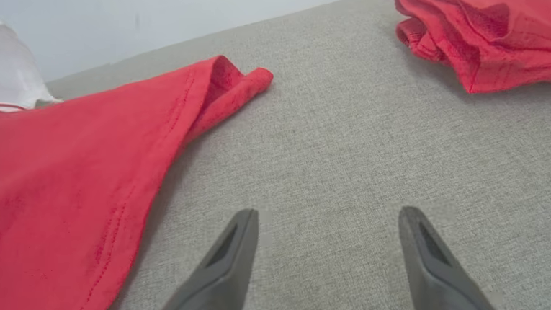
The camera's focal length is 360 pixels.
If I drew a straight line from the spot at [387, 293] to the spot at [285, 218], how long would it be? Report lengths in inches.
2.6
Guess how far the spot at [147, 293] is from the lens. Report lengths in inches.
7.0
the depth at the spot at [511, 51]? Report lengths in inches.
7.4
